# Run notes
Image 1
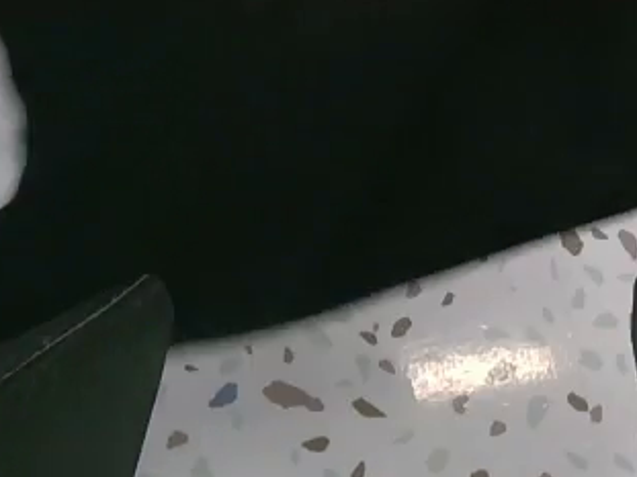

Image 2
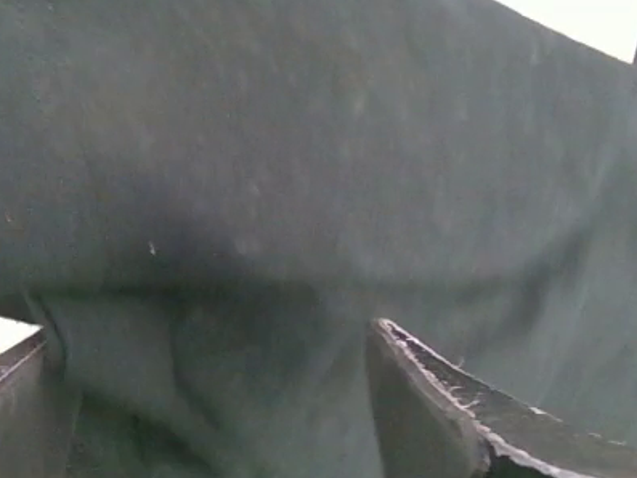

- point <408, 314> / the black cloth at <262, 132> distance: 7 centimeters
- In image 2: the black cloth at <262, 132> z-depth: 15 centimeters
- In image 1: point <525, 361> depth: 44 centimeters
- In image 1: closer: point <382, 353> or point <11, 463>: point <11, 463>
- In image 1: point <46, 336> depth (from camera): 12 centimeters
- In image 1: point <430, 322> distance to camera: 44 centimeters
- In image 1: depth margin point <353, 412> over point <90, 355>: 30 centimeters
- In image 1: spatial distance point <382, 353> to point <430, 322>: 3 centimeters
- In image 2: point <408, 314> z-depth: 19 centimeters
